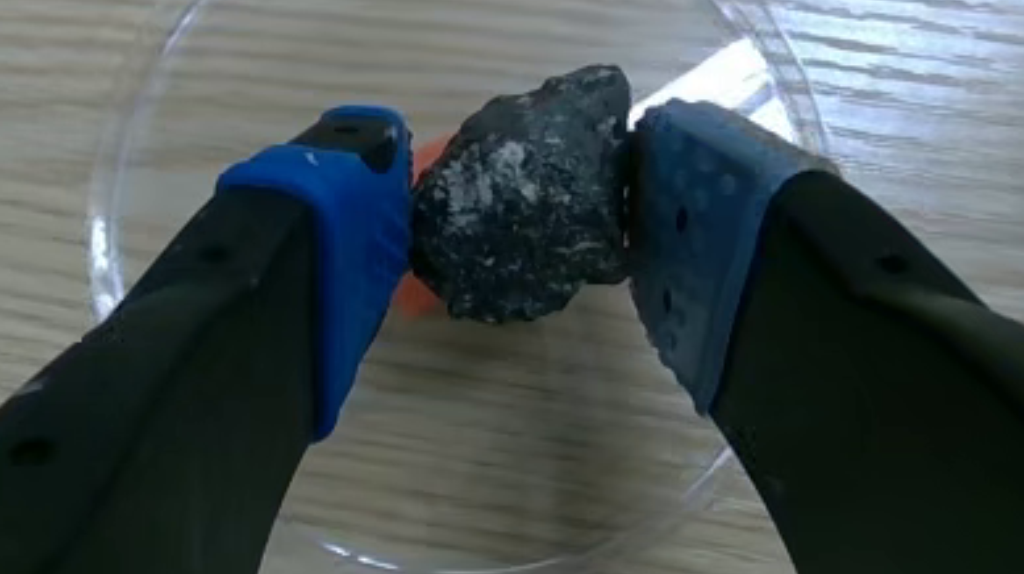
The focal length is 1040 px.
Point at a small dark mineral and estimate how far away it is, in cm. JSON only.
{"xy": [519, 198], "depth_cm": 13.3}
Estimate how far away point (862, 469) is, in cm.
9.5
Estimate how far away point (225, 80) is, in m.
0.14
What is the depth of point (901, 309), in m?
0.09
